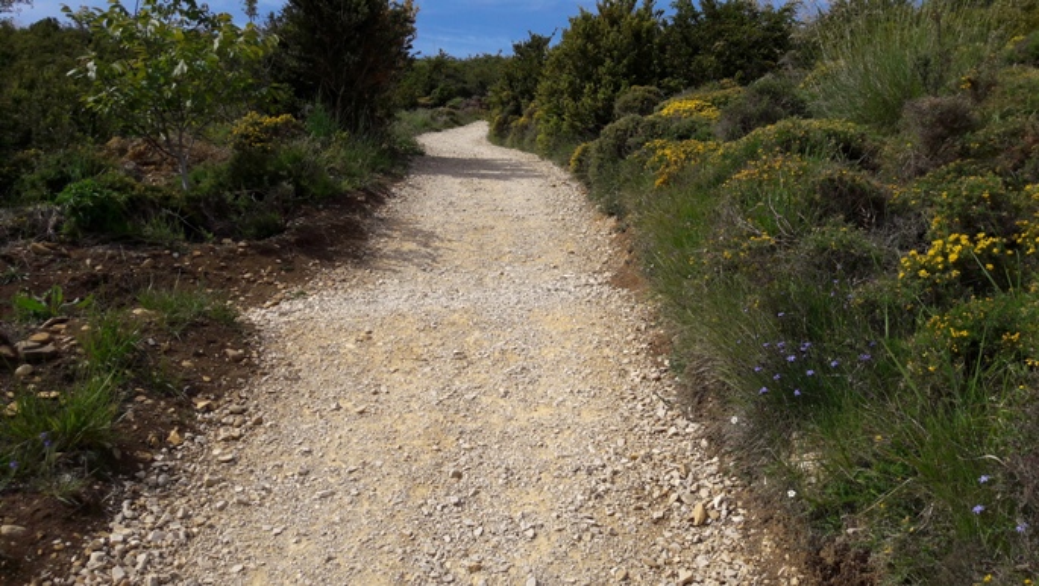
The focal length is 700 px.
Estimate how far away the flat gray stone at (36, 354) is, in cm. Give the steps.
Opposite edges: (18, 351), (60, 354)
Actual size: about 23.9 cm
Size in pixels = sqrt((60 - 18)^2 + (354 - 351)^2) = 42 px
Distance from the camera = focal length * actual size / size in pixels = 700 * 23.9 / 42 = 398.3 cm
